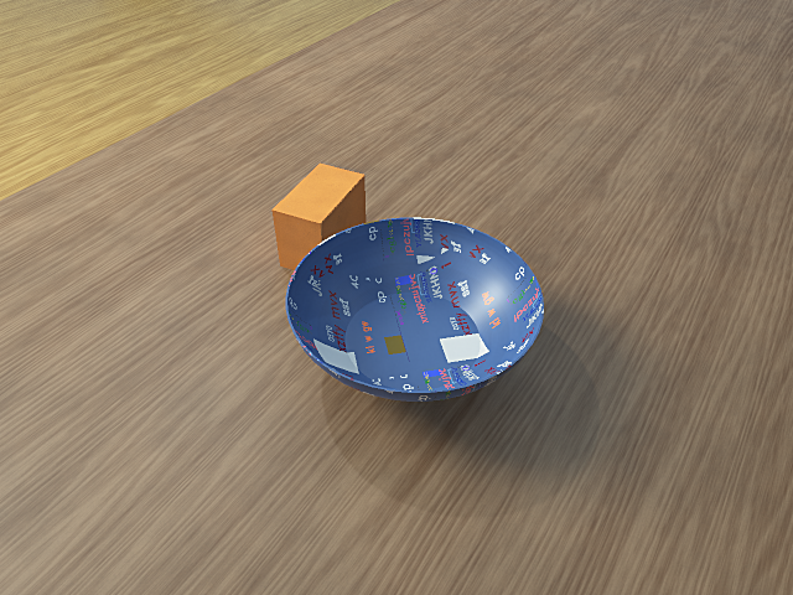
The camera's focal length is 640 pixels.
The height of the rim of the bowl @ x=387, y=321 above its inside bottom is 1.4 inches.
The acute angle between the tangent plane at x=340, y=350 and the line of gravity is 54 degrees.
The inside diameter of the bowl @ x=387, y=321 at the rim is 5.6 inches.
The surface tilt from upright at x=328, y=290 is 45 degrees.
